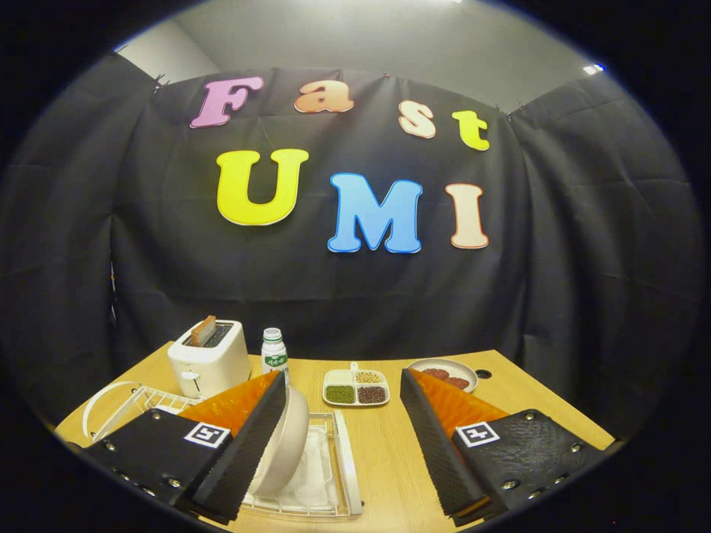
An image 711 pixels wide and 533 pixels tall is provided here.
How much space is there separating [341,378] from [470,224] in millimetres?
777

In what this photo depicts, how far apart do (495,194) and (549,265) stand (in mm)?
415

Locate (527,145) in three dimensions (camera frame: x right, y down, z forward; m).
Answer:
(0.861, -0.708, 0.859)

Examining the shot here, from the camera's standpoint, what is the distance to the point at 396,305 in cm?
84.3

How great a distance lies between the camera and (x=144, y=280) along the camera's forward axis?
2.097 feet

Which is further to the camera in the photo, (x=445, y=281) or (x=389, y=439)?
(x=445, y=281)

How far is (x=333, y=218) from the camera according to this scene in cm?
79.6

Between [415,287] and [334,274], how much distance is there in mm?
290

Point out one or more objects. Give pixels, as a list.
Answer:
- plate [285,448]

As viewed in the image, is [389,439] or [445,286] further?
[445,286]

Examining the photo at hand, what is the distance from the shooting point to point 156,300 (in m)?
0.653

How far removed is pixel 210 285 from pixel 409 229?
2.327 feet

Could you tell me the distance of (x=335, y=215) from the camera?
797mm

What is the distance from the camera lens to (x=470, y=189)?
0.886m

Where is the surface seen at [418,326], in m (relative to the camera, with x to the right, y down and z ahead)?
(0.233, 0.250, 0.857)

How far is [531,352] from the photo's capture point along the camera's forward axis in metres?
0.810

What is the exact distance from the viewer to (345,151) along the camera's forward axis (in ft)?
2.632

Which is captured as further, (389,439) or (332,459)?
(389,439)
